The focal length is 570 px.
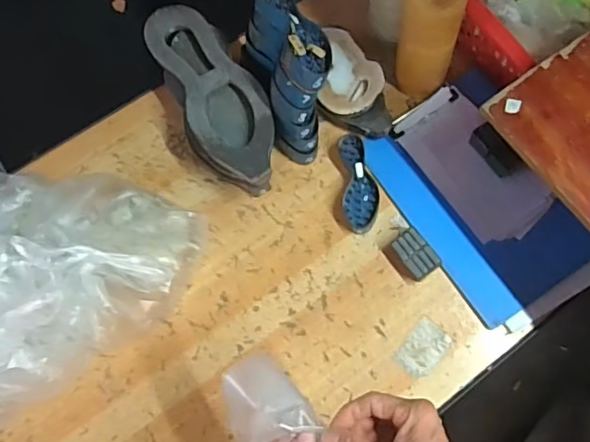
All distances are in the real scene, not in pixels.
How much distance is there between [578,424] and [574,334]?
0.207m

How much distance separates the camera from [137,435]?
737mm

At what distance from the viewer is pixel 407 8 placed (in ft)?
2.204

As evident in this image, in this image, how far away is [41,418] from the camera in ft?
2.470

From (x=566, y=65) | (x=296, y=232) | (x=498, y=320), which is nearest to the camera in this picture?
(x=566, y=65)

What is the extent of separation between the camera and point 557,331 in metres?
1.377

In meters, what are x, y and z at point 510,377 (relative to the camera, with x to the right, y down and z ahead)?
(0.543, 0.392, 1.392)

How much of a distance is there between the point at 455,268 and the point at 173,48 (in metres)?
0.494

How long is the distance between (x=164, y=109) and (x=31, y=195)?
0.726 ft

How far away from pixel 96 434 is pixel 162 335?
0.450 feet

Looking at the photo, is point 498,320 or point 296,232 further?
point 296,232

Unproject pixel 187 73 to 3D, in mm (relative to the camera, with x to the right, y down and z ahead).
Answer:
(-141, -198, 766)

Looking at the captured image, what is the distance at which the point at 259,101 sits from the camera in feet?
2.425

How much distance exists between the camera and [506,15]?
76.3 cm

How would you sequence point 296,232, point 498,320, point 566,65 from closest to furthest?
point 566,65, point 498,320, point 296,232

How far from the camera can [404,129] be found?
0.807 m

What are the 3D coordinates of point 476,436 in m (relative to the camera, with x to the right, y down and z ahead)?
(0.450, 0.531, 1.388)

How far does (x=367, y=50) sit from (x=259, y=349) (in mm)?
489

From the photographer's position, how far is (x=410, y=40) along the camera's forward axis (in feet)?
2.353

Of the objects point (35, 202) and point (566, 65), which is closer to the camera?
point (566, 65)

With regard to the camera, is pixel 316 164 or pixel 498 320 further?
pixel 316 164

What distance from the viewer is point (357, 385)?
2.356 ft

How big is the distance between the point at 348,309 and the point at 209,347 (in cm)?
18.5
